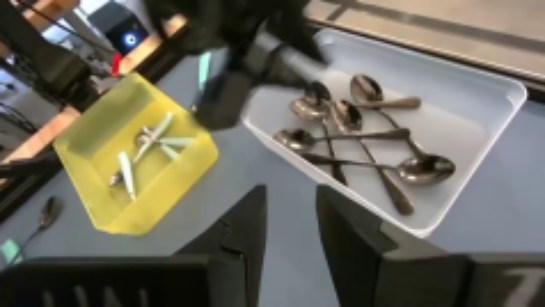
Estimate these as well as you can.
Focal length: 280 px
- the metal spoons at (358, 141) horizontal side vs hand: right
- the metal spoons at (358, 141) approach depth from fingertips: 0.25 m
